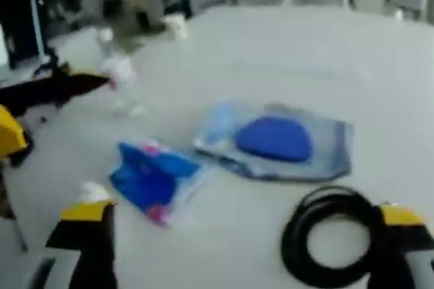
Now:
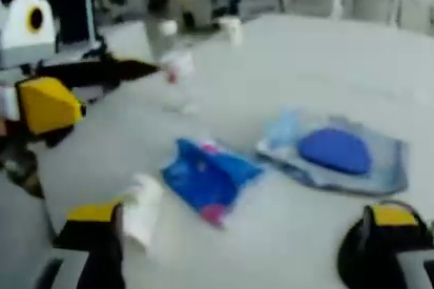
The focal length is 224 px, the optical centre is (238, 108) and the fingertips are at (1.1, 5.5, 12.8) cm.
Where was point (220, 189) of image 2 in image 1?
[161, 189]
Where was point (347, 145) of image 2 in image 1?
[286, 132]
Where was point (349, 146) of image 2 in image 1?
[288, 133]
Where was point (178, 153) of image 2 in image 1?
[121, 158]
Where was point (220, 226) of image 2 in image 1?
[165, 225]
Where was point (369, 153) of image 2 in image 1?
[309, 139]
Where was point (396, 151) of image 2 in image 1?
[338, 134]
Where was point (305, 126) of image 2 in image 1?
[242, 118]
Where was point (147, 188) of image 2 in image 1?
[95, 195]
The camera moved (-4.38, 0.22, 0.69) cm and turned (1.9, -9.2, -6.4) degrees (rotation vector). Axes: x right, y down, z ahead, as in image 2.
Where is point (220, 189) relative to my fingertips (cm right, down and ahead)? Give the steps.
In image 1: (161, 189)
Lens distortion: too large to triangulate
Depth: about 26.5 cm
Right of the camera: about -2.2 cm
Down from the camera: about 10.1 cm
Offset = (right, down, depth) - fingertips = (-2.2, 10.1, 26.5) - (1.1, 5.5, 12.8) = (-3.3, 4.6, 13.7) cm
Between the fingers? no
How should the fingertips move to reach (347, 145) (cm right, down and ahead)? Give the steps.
In image 1: (286, 132)
Lens distortion: too large to triangulate
Depth: about 28.5 cm
Right of the camera: about 15.3 cm
Down from the camera: about 5.2 cm
Offset = (right, down, depth) - fingertips = (15.3, 5.2, 28.5) - (1.1, 5.5, 12.8) = (14.2, -0.3, 15.7) cm
Between the fingers? no
